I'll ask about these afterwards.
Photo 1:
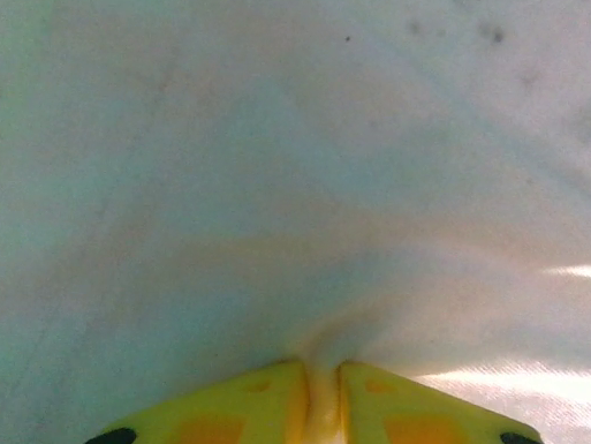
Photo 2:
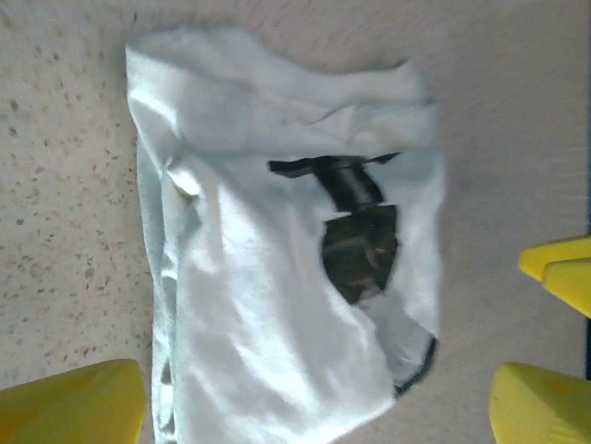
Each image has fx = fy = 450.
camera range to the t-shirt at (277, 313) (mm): 233
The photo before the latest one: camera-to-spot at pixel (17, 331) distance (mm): 78
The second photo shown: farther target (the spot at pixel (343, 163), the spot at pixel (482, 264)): spot at pixel (482, 264)
